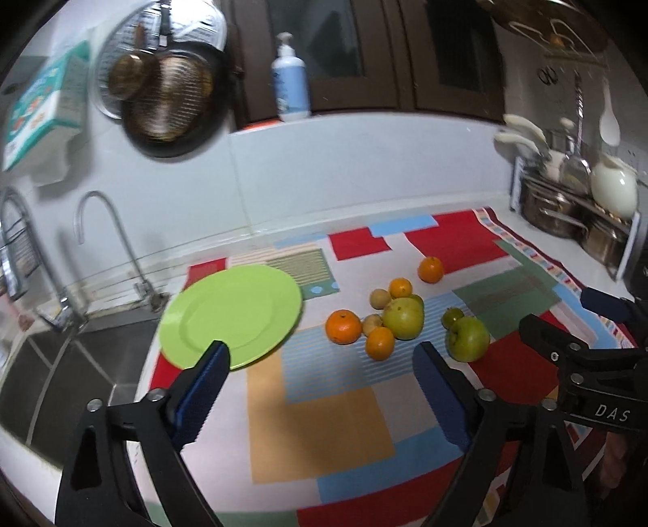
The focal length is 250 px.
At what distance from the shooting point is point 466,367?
22.6cm

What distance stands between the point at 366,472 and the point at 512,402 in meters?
0.164

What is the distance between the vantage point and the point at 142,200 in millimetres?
390

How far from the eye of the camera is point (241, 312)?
0.345 m

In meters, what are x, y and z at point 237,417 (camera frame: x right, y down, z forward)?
(-0.085, 0.144, 0.213)

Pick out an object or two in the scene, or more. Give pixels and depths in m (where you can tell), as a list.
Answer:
- big yellow-green fruit [403,318]: 0.254 m
- green apple [469,339]: 0.214 m
- green plate [233,314]: 0.344 m
- sink [61,365]

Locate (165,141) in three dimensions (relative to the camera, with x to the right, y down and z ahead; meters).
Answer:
(-0.267, -0.229, 0.318)

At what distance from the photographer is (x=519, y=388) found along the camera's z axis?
0.184 m

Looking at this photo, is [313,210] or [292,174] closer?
[292,174]

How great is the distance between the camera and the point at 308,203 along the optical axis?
0.480 m

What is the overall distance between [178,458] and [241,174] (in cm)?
45.7

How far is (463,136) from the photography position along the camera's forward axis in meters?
0.449

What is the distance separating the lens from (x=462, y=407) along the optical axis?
0.063m

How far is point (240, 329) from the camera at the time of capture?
31.7 centimetres

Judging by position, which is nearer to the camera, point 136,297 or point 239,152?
point 239,152

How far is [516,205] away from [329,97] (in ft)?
1.933

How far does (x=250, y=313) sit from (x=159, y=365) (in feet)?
0.498

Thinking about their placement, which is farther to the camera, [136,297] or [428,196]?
[428,196]
